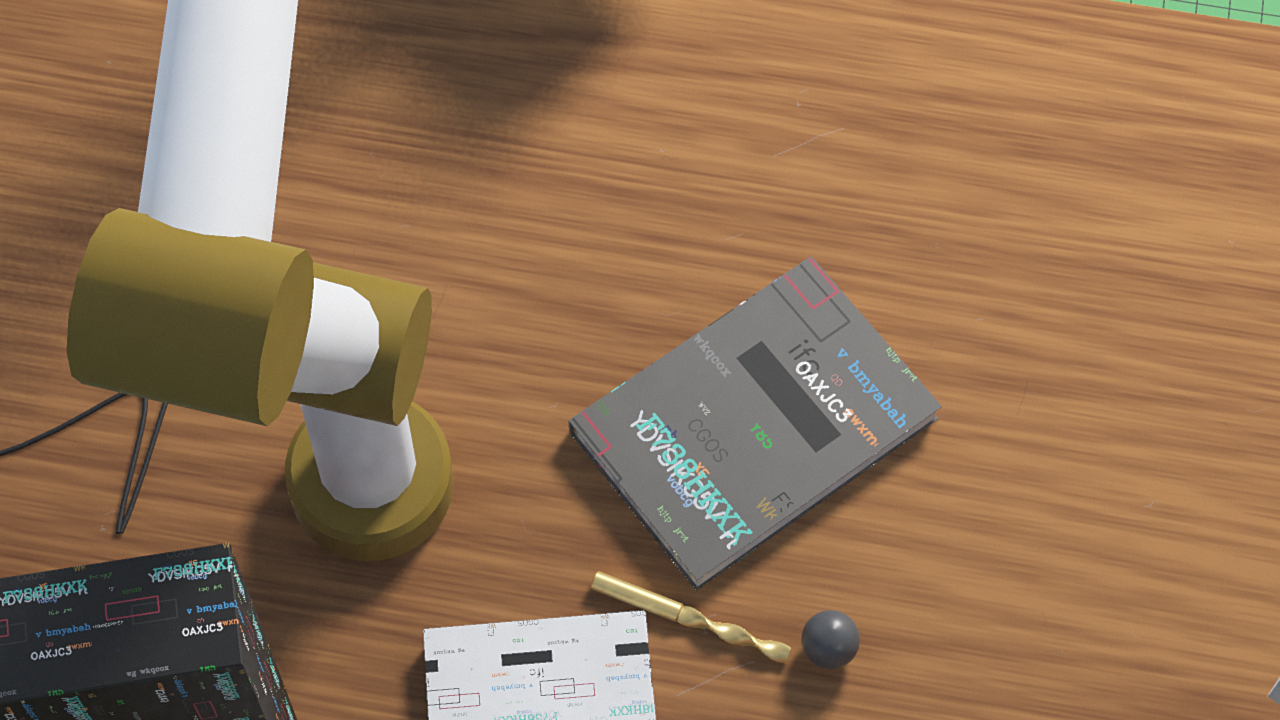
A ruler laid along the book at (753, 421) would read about 0.18 metres.
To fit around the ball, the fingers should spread 0.03 metres.
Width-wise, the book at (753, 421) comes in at 0.13 metres.
